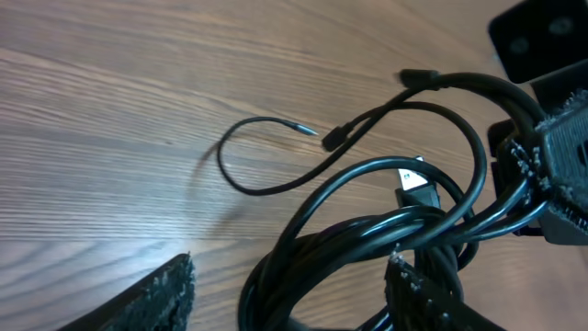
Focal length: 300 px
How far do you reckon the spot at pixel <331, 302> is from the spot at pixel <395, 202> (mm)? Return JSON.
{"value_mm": 184}
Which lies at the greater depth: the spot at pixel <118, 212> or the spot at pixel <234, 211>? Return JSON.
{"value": "spot at pixel <234, 211>"}
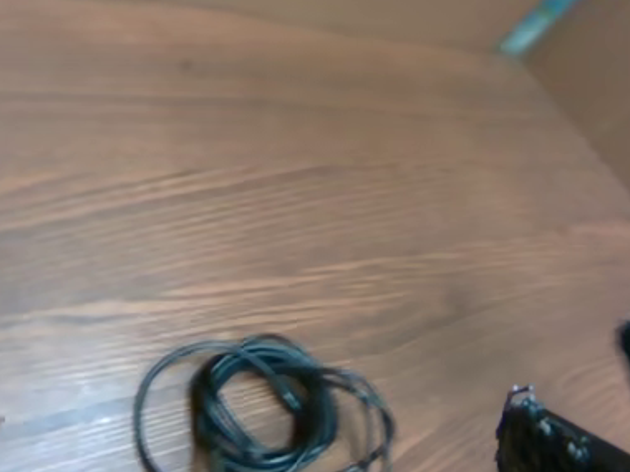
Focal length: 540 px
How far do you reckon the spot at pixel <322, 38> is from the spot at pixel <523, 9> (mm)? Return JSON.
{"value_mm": 410}
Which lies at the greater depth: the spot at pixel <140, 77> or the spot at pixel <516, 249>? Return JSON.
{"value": "spot at pixel <516, 249>"}
